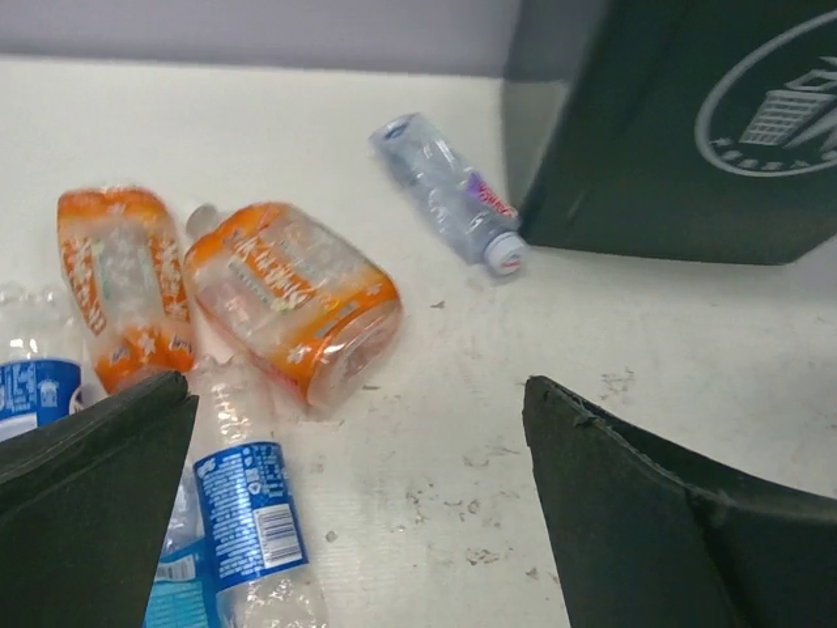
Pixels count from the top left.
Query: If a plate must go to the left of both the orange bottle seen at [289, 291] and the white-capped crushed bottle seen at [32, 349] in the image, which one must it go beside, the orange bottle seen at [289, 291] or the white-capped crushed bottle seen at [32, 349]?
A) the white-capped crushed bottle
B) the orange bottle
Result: A
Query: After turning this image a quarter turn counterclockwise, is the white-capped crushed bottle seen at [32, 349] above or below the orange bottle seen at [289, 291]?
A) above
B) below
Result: B
